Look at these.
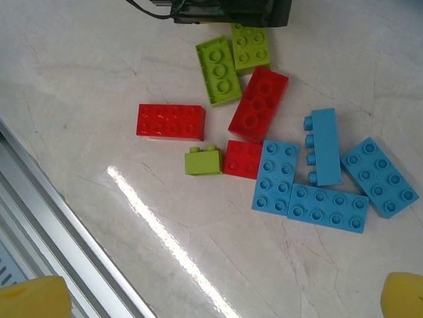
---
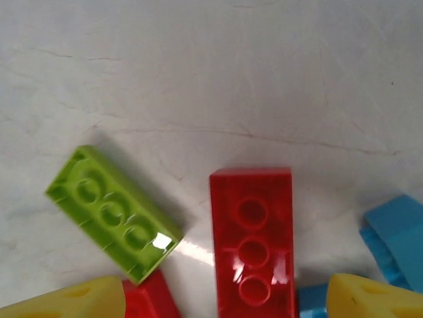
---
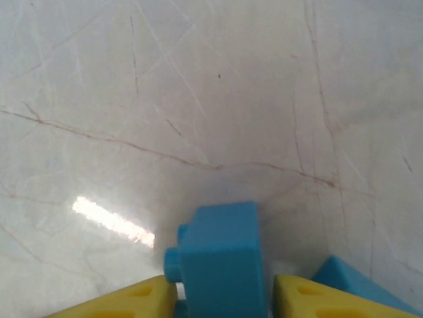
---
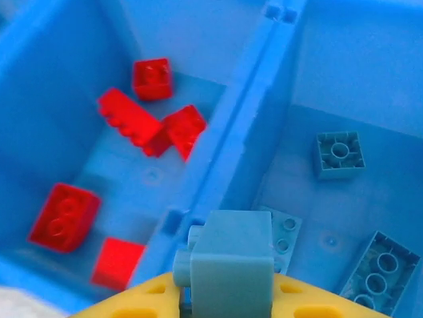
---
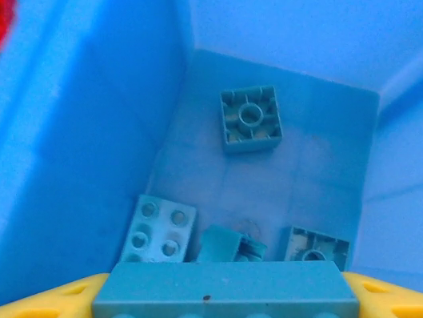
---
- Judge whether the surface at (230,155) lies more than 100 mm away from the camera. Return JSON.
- {"estimate": true}
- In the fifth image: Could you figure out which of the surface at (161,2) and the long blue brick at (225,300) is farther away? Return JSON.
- {"estimate": "surface at (161,2)"}
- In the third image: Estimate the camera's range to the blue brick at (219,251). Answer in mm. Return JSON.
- {"estimate_mm": 70}
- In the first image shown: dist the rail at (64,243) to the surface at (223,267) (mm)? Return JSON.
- {"estimate_mm": 175}
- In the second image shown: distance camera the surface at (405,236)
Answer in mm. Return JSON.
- {"estimate_mm": 101}
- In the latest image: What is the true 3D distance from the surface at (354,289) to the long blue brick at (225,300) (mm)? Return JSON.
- {"estimate_mm": 34}
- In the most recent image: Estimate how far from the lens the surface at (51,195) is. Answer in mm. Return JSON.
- {"estimate_mm": 94}
